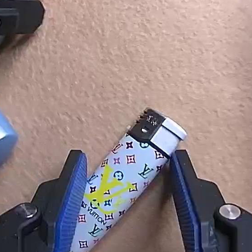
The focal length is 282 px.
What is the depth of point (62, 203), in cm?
8.2
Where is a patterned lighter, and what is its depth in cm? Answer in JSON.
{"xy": [121, 180], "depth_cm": 11.7}
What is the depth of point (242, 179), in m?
0.12
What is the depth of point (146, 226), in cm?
12.3
